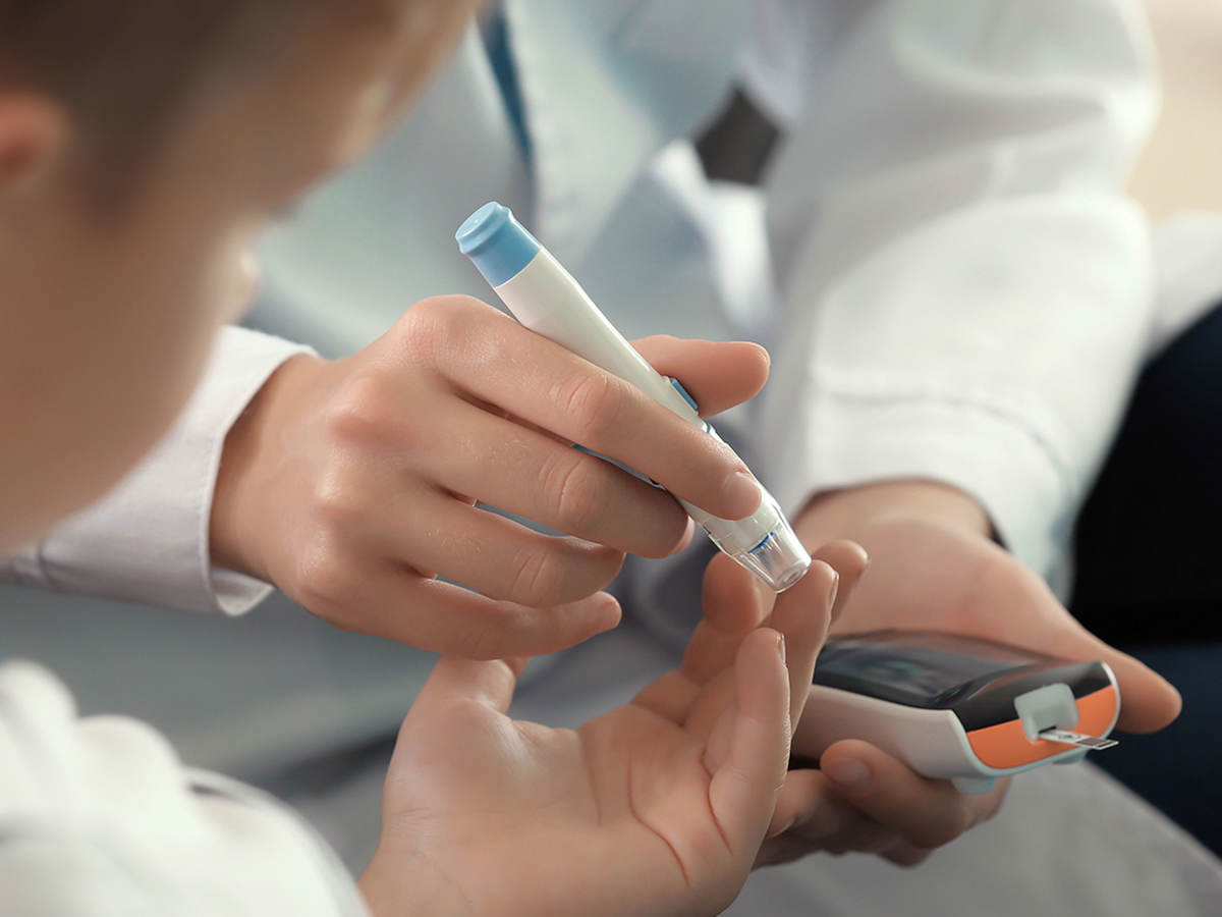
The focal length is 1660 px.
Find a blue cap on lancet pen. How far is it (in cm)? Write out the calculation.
Location: (496, 243)
Endpoints: (470, 215), (520, 269)
Apparent span = sqrt((520 - 470)^2 + (269 - 215)^2) = 74 px
Actual span ≈ 1.7 cm
Distance from the camera = focal length * actual span / apparent span = 1660 * 1.7 / 74 = 38.1 cm
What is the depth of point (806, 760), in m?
0.46
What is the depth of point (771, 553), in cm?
43.3
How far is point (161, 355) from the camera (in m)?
0.31
